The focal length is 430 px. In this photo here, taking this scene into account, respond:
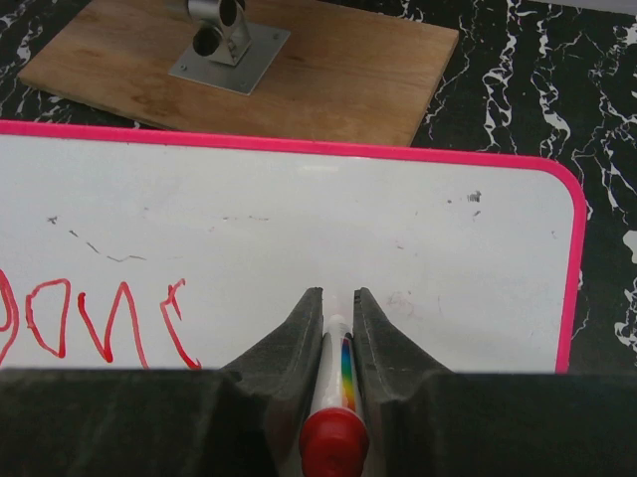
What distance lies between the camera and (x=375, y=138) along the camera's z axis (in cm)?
39.9

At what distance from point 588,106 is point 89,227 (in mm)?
434

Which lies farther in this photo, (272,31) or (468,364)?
(272,31)

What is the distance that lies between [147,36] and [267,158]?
0.410 meters

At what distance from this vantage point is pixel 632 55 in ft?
1.385

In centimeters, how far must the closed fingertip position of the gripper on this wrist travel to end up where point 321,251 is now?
4.1

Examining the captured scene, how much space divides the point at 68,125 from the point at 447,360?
0.190 m

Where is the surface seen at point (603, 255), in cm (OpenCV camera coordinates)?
(23.0, 1.4, 33.2)

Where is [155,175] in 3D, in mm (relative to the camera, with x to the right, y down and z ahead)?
(-68, -26, 185)

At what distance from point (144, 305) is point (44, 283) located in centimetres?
4.3

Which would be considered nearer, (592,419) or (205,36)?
(592,419)

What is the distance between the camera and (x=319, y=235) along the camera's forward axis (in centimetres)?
18.7

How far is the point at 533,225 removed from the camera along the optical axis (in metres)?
0.184

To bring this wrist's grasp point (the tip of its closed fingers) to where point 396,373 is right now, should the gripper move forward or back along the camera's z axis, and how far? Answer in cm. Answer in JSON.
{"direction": "back", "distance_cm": 7.3}

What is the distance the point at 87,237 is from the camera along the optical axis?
0.187 meters

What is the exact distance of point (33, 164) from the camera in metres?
0.185

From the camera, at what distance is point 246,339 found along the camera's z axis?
191 millimetres

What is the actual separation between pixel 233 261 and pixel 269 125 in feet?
0.858

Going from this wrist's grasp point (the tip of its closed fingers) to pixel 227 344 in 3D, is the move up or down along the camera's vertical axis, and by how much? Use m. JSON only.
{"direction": "down", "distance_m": 0.027}

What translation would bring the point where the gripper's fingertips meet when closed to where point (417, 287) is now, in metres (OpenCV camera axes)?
(0.043, 0.003, 0.039)

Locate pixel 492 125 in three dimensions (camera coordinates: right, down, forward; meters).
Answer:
(0.166, -0.108, 0.404)

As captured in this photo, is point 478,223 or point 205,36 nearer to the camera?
point 478,223

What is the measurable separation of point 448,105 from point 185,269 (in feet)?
1.086

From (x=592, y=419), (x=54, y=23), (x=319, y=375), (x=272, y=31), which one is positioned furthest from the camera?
(x=54, y=23)

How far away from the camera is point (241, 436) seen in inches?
1.80

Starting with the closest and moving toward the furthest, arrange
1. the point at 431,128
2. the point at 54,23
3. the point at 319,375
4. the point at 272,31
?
1. the point at 319,375
2. the point at 431,128
3. the point at 272,31
4. the point at 54,23

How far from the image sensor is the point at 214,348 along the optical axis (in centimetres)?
19.1
